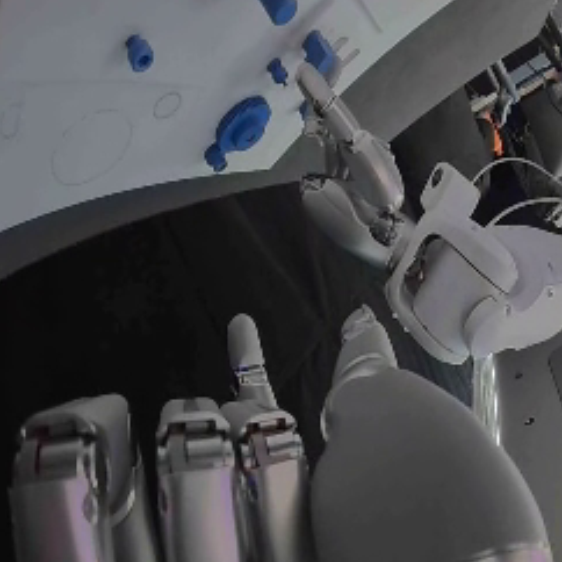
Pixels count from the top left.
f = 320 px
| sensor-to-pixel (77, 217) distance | 26.5 cm. |
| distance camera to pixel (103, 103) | 18.5 cm. |
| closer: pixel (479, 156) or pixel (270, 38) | Pixel (270, 38). |
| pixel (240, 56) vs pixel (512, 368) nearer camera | Pixel (240, 56). |
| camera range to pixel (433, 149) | 134.3 cm. |
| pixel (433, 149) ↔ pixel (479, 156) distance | 22.9 cm. |
